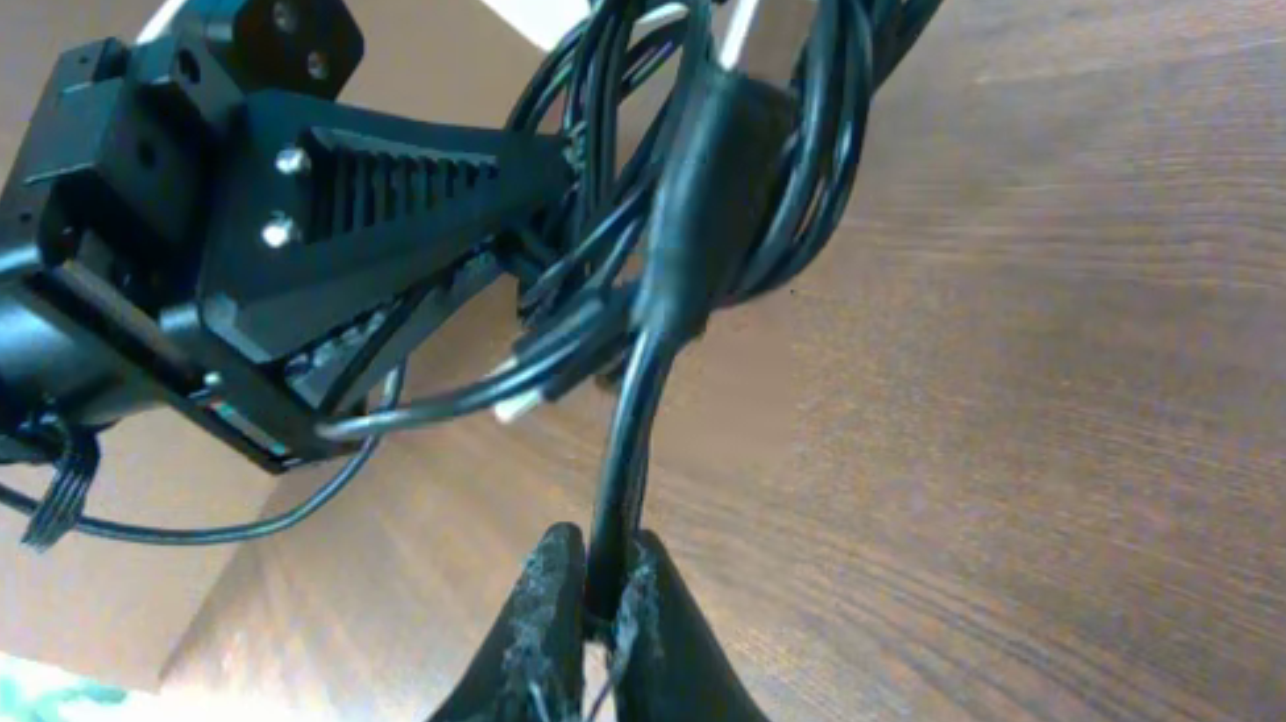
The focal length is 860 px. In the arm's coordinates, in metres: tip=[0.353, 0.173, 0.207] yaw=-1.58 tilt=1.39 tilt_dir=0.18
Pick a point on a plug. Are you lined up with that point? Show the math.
Plug: at (768, 35)
Spot straight below the gripper: below the picture
Gap right in the picture ≈ 0.044 m
Gap up in the picture ≈ 0.043 m
Picture right, in the arm's axes = (cos(yaw), sin(yaw)) = (cos(-1.58), sin(-1.58)) = (-0.009, -1.000)
Picture up, in the arm's axes = (-sin(yaw), cos(yaw)) = (1.000, -0.009)
Move = gap right × picture right + gap up × picture up = 0.044 × (-0.009, -1.000) + 0.043 × (1.000, -0.009) = (0.043, -0.044) m
New position = tip + move = (0.353, 0.173) + (0.043, -0.044) = (0.396, 0.129) m
Length of the move = √(0.043² + (-0.044)²) = 0.062 m
Lined up (within 0.02 m)? 0.062 ≥ 0.02, so no
